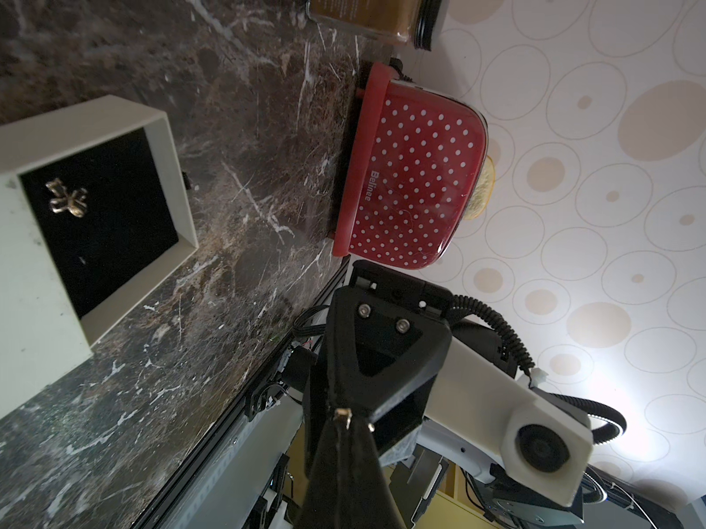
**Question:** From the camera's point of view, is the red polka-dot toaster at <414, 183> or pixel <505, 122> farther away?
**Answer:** pixel <505, 122>

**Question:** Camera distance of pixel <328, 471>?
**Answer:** roughly 2.7in

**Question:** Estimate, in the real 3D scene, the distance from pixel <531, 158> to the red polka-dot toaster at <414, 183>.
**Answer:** roughly 10.8in

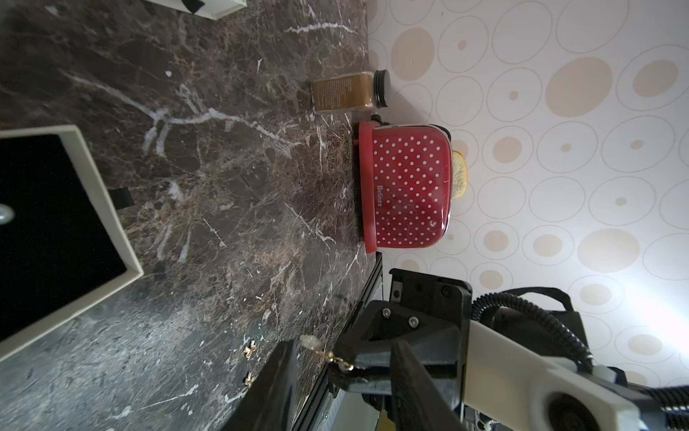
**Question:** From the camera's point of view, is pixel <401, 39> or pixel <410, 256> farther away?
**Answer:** pixel <410, 256>

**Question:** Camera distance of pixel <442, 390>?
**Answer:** roughly 5.6in

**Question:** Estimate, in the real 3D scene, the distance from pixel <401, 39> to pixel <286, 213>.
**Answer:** roughly 21.5in

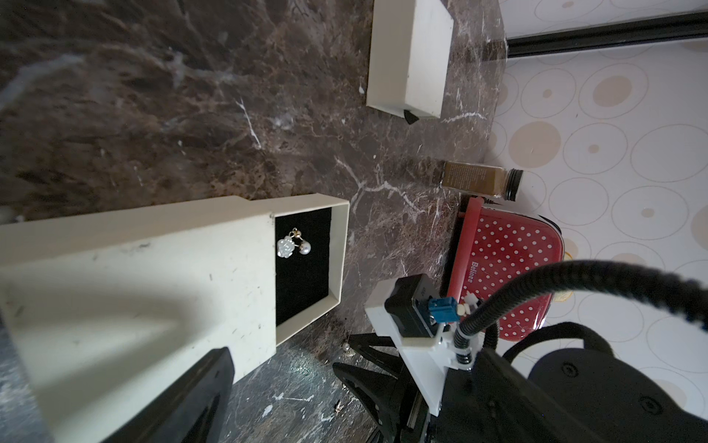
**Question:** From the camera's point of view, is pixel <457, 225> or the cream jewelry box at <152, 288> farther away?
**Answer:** pixel <457, 225>

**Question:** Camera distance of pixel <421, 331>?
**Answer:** roughly 6.5in

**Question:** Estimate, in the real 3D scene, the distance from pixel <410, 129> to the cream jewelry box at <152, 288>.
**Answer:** roughly 10.5in

